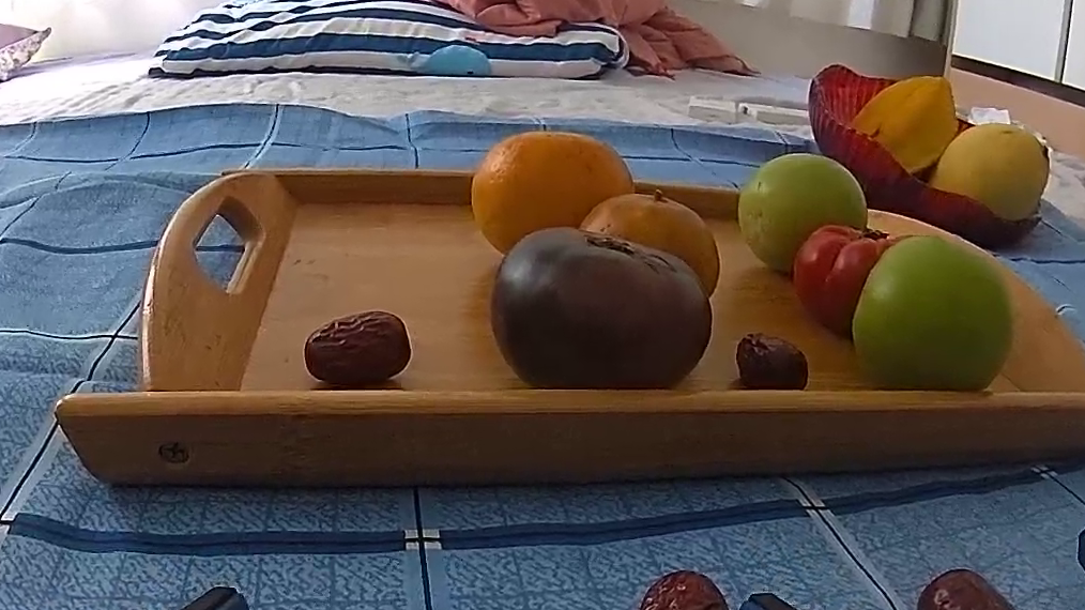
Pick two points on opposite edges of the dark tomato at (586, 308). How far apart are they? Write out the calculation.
True size ~ 6.7 cm
Endpoints: (489, 308), (711, 308)
Apparent size = 711 - 489 = 222 px
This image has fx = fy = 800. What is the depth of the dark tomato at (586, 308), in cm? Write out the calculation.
Depth = focal length * true size / apparent size = 800 * 6.7 / 222 = 24.1 cm
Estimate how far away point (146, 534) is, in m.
0.18
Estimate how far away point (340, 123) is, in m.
0.60
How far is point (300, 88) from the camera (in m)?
0.92
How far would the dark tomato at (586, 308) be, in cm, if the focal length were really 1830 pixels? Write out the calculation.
Depth = focal length * true size / apparent size = 1830 * 6.7 / 222 = 55.2 cm
